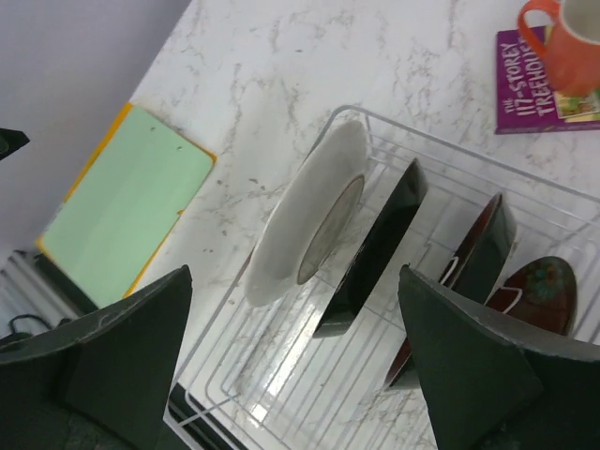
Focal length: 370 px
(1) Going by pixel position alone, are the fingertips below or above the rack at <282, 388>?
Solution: Above
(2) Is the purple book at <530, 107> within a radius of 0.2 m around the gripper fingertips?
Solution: No
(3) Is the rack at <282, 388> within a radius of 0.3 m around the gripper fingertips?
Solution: No
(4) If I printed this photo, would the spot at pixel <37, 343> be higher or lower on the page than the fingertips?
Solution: Lower
